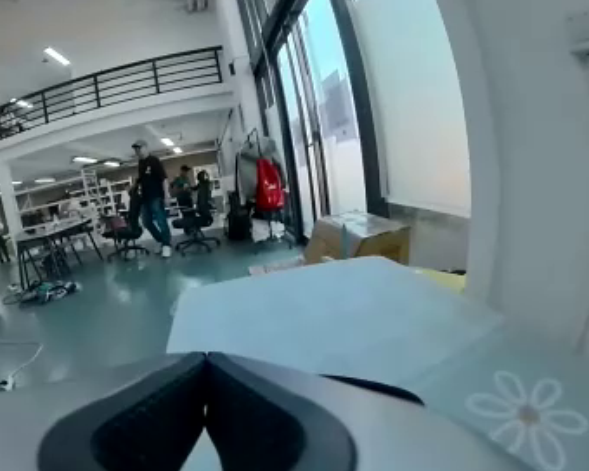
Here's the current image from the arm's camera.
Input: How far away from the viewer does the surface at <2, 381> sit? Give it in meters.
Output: About 0.843 m
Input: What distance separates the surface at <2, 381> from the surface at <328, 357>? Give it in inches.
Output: About 78.6 in
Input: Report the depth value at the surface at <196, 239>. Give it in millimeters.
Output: About 3685 mm
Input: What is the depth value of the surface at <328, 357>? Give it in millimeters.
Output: About 414 mm
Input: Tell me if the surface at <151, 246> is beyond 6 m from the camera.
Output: No
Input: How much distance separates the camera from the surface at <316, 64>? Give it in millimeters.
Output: About 2056 mm
